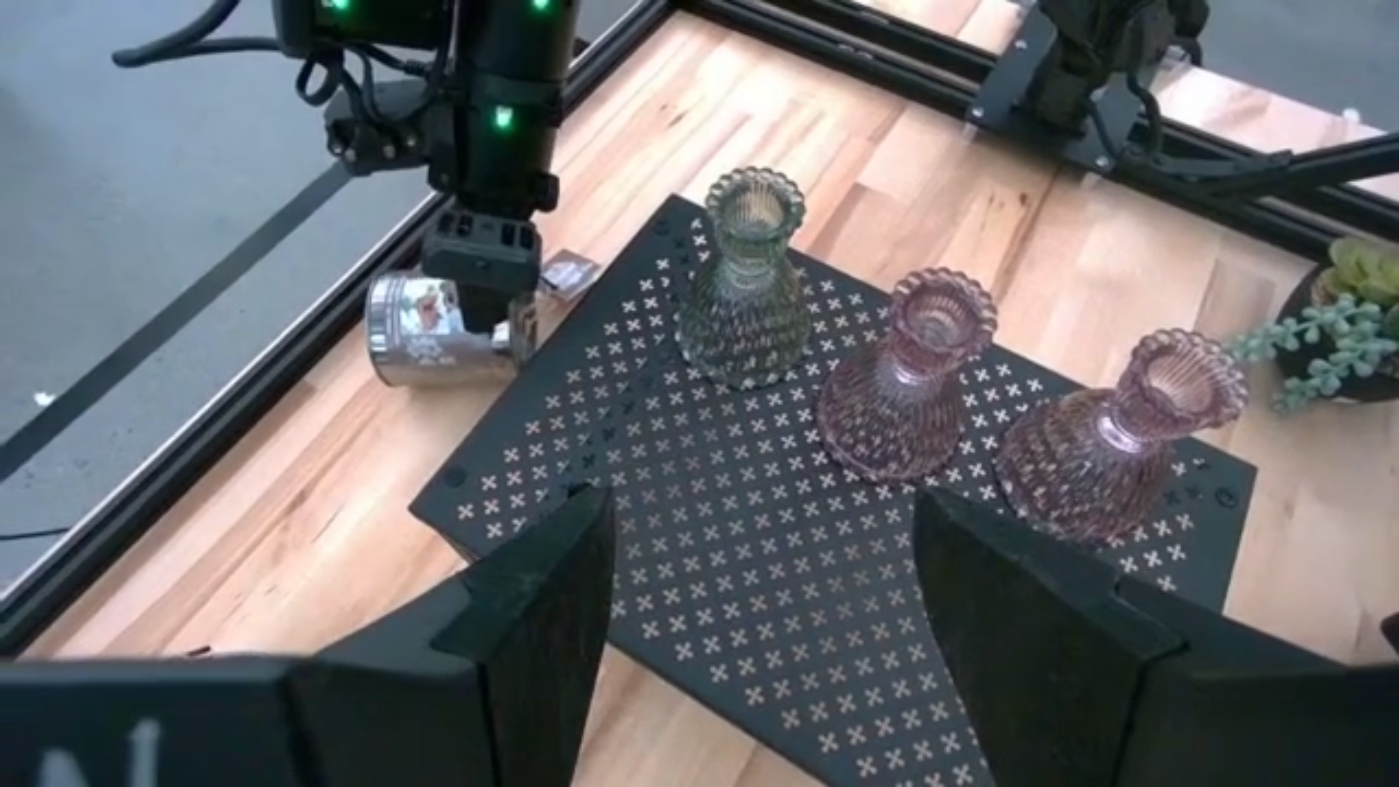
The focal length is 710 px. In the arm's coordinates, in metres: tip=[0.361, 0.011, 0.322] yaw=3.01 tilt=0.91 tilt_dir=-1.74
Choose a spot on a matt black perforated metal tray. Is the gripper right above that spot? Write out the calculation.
Matt black perforated metal tray: pixel (766, 600)
Going straight down, the gripper lands at: (712, 711)
Error right in the picture ≈ 0.023 m
Error up in the picture ≈ 0.042 m
Picture right, in the arm's axes = (cos(yaw), sin(yaw)) = (cos(3.01), sin(3.01)) = (-0.991, 0.131)
Picture up, in the arm's axes = (-sin(yaw), cos(yaw)) = (-0.131, -0.991)
Move = error right × picture right + error up × picture up = 0.023 × (-0.991, 0.131) + 0.042 × (-0.131, -0.991) = (-0.028, -0.039) m
Target = tip + move = (0.361, 0.011) + (-0.028, -0.039) = (0.333, -0.028) m
Distance to move = √((-0.028)² + (-0.039)²) = 0.048 m
Lined up (within 0.02 m)? 0.048 ≥ 0.02, so no
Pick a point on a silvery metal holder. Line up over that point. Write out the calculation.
Silvery metal holder: pixel (429, 353)
Going straight down, the gripper lands at: (712, 711)
Error right in the picture ≈ -0.169 m
Error up in the picture ≈ 0.212 m
Picture right, in the arm's axes = (cos(yaw), sin(yaw)) = (cos(3.01), sin(3.01)) = (-0.991, 0.131)
Picture up, in the arm's axes = (-sin(yaw), cos(yaw)) = (-0.131, -0.991)
Move = error right × picture right + error up × picture up = -0.169 × (-0.991, 0.131) + 0.212 × (-0.131, -0.991) = (0.140, -0.232) m
Target = tip + move = (0.361, 0.011) + (0.140, -0.232) = (0.501, -0.221) m
Distance to move = √(0.140² + (-0.232)²) = 0.271 m
Lined up to begin with (within 0.02 m)? 0.271 ≥ 0.02, so no
